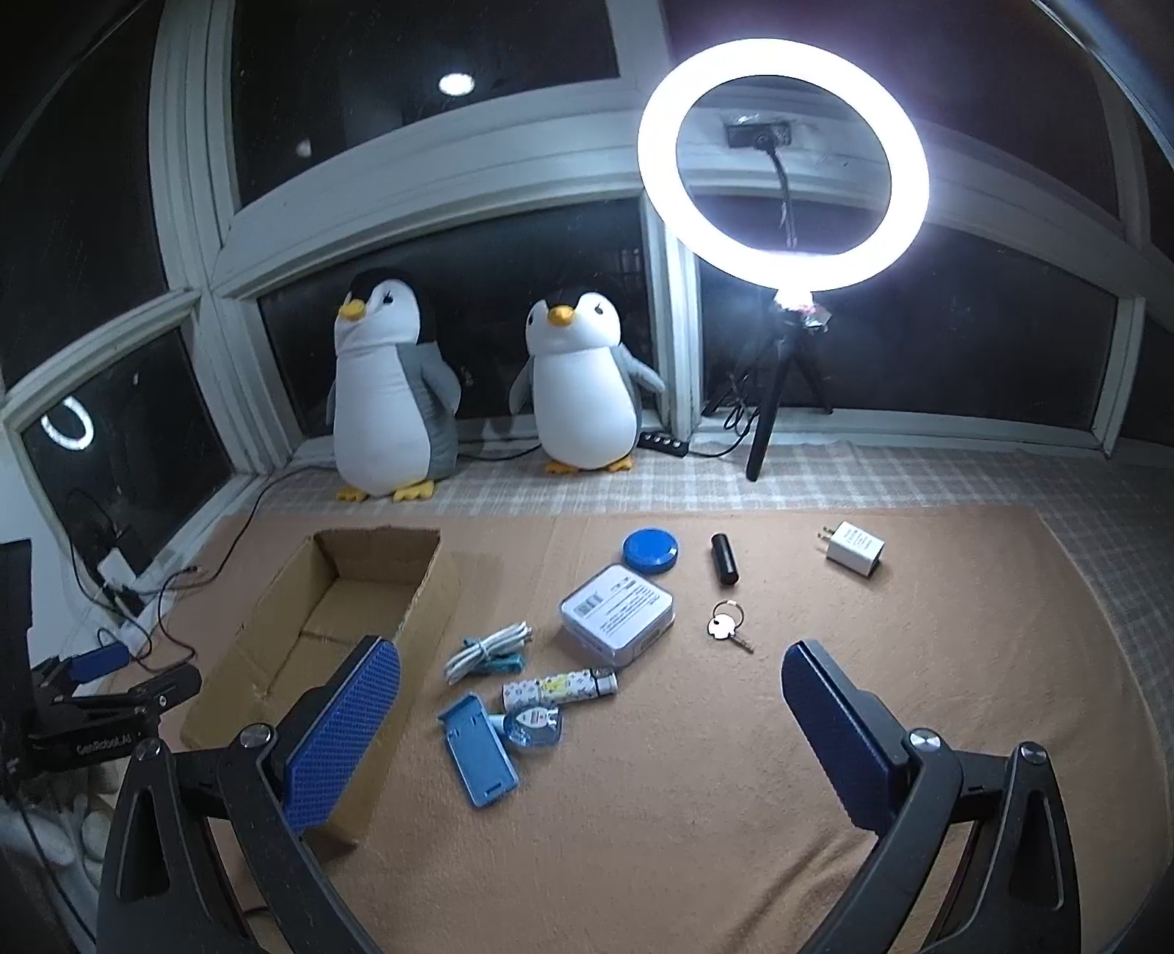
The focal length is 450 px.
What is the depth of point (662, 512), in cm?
46.2
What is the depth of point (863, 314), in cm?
47.6
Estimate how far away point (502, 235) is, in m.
0.49
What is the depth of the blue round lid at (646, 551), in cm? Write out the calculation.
Real size ≈ 5.1 cm
Endpoints: (621, 548), (678, 556)
Size in the image = √((678 - 621)² + (556 - 548)²) = 58 px
Depth = focal length · real size / size in the image = 450 · 5.1 / 58 = 39.6 cm
